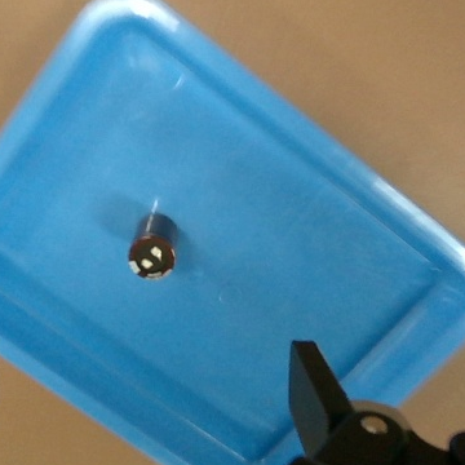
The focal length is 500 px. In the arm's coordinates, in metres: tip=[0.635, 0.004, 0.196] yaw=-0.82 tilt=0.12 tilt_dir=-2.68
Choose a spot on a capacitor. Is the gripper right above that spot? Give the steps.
Capacitor: pixel (150, 253)
Going straight down, the gripper lands at: (168, 210)
Gap right in the image ≈ -0.009 m
Gap up in the image ≈ -0.016 m
Image right, in the arm's axes = (cos(yaw), sin(yaw)) = (cos(-0.82), sin(-0.82)) = (0.682, -0.731)
Image up, in the arm's axes = (-sin(yaw), cos(yaw)) = (0.731, 0.682)
Move = gap right × image right + gap up × image up = -0.009 × (0.682, -0.731) + (-0.016) × (0.731, 0.682) = (-0.018, -0.004) m
Target = tip + move = (0.635, 0.004) + (-0.018, -0.004) = (0.617, 0.000) m
Length of the move = √((-0.018)² + (-0.004)²) = 0.018 m
Lined up (within 0.02 m)? 0.018 < 0.02, so yes
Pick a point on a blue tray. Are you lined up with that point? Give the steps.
Blue tray: pixel (141, 120)
Going straight down, the gripper lands at: (168, 210)
Gap right in the image ≈ -0.016 m
Gap up in the image ≈ 0.063 m
Image right, in the arm's axes = (cos(yaw), sin(yaw)) = (cos(-0.82), sin(-0.82)) = (0.682, -0.731)
Image up, in the arm's axes = (-sin(yaw), cos(yaw)) = (0.731, 0.682)
Move = gap right × image right + gap up × image up = -0.016 × (0.682, -0.731) + 0.063 × (0.731, 0.682) = (0.035, 0.055) m
Target = tip + move = (0.635, 0.004) + (0.035, 0.055) = (0.670, 0.059) m
Length of the move = √(0.035² + 0.055²) = 0.065 m
Lined up (within 0.02 m)? 0.065 ≥ 0.02, so no
